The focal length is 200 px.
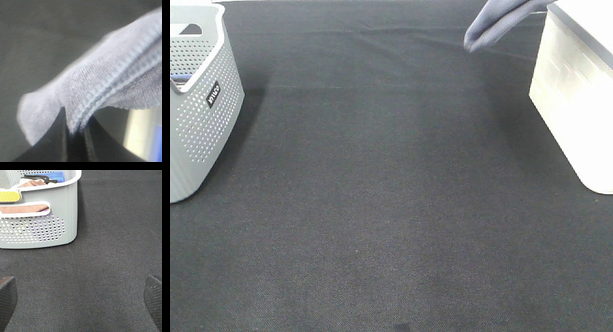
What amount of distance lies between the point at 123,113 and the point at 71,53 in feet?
0.634

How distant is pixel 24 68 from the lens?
1.676ft

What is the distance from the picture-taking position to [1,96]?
0.490m

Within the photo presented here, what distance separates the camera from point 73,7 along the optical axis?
56.2 centimetres

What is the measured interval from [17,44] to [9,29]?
0.171ft

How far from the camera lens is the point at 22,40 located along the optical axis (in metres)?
0.534

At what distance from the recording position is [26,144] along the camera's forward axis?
1.499 ft

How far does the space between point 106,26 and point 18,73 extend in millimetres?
257

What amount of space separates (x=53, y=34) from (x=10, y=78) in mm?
158

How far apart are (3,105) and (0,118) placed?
3.0cm

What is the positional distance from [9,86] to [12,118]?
78 mm

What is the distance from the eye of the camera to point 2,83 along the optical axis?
50.0 cm

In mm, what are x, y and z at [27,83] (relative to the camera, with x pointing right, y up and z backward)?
(-130, -6, -499)

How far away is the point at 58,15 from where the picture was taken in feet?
1.821

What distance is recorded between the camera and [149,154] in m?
0.449

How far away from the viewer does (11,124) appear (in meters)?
0.470

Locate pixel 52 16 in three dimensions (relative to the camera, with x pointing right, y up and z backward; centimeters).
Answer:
(-7.6, 17.5, -55.5)

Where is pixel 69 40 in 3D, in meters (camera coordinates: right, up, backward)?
(-0.030, 0.104, -0.533)
